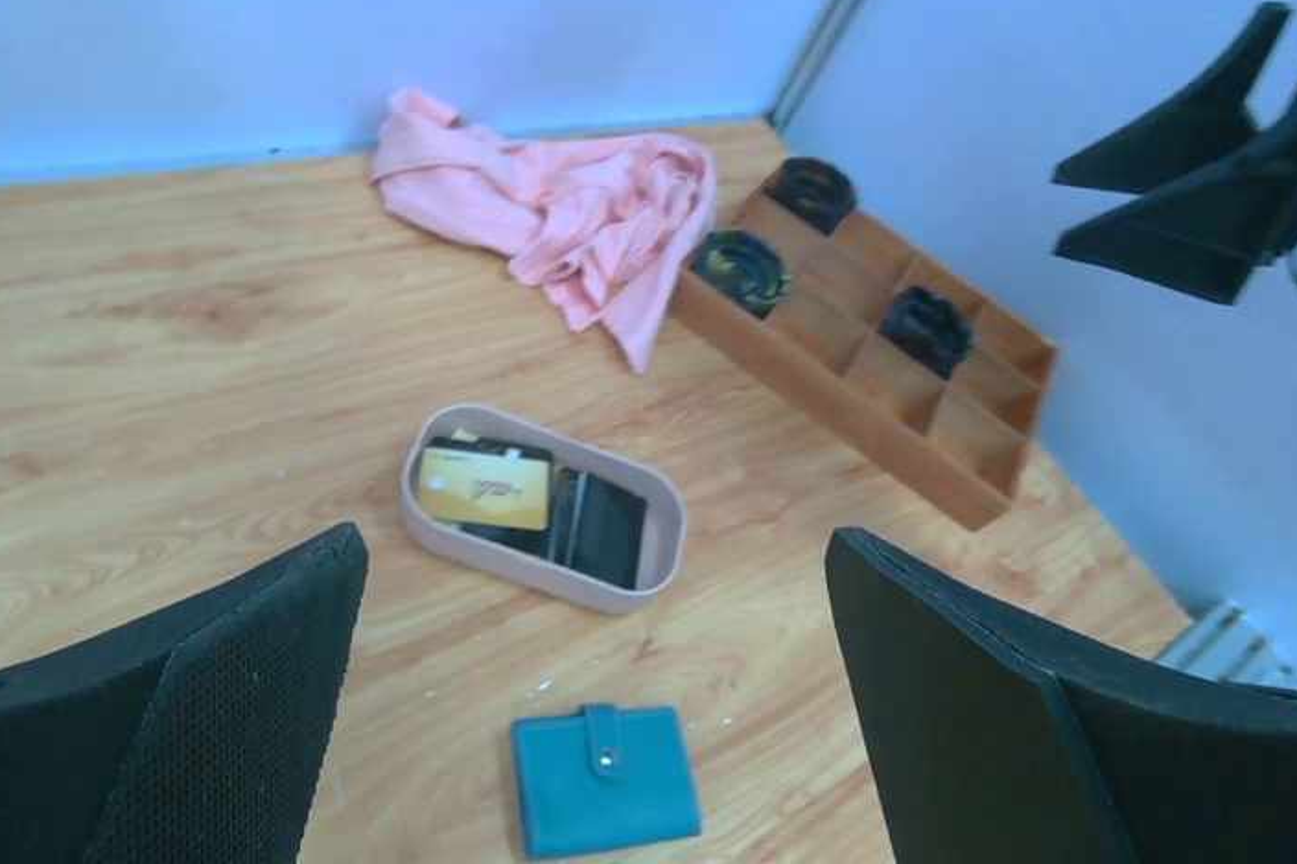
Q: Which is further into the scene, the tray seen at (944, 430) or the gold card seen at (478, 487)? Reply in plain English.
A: The tray is the more distant one.
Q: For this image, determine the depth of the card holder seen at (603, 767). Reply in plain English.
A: 18.1 inches from the camera.
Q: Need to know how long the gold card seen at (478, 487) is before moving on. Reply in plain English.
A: Somewhere around 3.4 inches.
